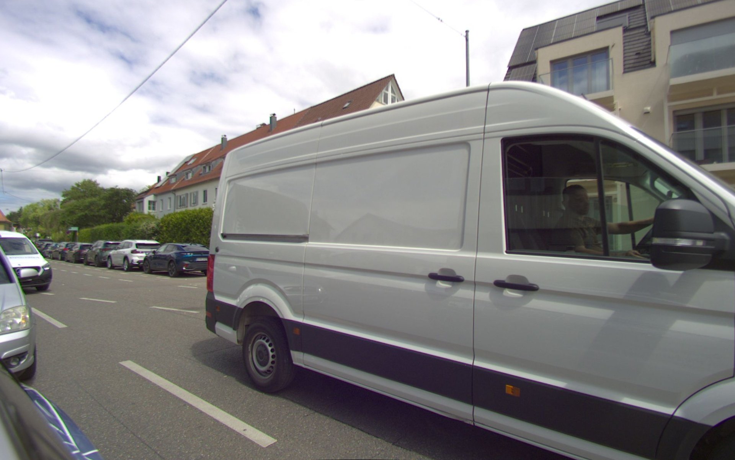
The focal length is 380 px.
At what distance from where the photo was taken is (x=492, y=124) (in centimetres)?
244

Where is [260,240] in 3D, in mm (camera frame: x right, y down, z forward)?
(-1007, 109, 3794)

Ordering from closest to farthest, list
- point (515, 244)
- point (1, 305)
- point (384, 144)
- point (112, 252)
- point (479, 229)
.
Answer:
point (515, 244), point (479, 229), point (384, 144), point (1, 305), point (112, 252)

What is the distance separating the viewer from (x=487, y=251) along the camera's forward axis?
2.34 meters

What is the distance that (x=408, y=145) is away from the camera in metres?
2.82

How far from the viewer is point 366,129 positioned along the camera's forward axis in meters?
3.13

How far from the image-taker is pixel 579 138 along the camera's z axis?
2.11 meters

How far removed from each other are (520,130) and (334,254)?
1620 mm

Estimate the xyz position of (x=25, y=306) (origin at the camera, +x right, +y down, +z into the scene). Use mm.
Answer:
(-3493, 783, 3972)

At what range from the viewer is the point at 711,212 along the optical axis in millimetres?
1735

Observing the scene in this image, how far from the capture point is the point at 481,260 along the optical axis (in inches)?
92.0

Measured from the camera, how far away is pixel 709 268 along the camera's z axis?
67.9 inches

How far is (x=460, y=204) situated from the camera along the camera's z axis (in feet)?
8.17

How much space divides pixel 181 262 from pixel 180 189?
3208 cm

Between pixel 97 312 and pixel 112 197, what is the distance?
46.5 meters

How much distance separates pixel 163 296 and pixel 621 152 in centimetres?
1128

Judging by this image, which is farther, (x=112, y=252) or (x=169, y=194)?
(x=169, y=194)

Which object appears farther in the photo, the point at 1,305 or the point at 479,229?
the point at 1,305

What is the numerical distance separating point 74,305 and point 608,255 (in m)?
10.7

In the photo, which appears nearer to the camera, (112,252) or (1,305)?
(1,305)

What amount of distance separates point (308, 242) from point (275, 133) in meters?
1.32

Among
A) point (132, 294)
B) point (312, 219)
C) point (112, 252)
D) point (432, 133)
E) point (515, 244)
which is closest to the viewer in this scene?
point (515, 244)

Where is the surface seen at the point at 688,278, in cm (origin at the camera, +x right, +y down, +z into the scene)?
(149, 22, 175)
